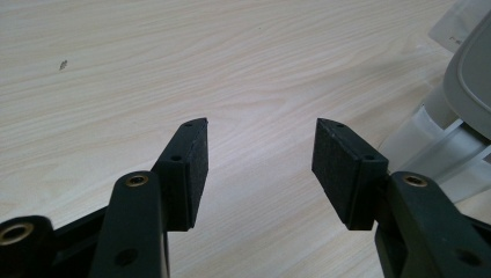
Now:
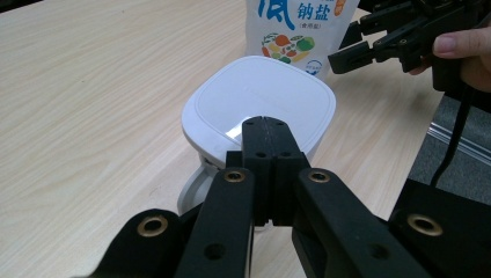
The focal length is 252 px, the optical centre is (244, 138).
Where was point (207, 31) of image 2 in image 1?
[370, 15]
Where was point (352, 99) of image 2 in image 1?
out of view
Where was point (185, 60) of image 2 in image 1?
[351, 35]
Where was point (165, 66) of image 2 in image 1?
[331, 35]
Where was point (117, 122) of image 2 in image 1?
[291, 70]
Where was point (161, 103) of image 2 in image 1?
[330, 66]
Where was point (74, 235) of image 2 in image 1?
[259, 151]
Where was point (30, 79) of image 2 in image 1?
[216, 16]
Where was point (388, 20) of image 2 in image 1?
out of view
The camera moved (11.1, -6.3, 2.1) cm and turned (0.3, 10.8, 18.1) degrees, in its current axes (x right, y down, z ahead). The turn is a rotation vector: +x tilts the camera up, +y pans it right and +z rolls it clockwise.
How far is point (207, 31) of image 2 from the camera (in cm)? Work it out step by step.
Same point in image 1: (370, 15)
Lens distortion: small
With the camera's turn undone = (370, 15) rotated by (-0.3, -10.8, -18.1) degrees = (275, 0)
Parallax in x = 275 - 207 = 68 px
Pixels from centre = 275 - 244 = 31 px
Depth = (focal length * move right - pixels from centre * move ahead) / parallax = (252 * 11.1 - 31 * 2.1) / 68 = (2797.2 - 65.1) / 68 = 2732.1 / 68 = 40.2 cm
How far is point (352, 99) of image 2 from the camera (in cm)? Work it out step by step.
Same point in image 1: out of view, so can't triangulate
Depth ≈ 32.1 cm
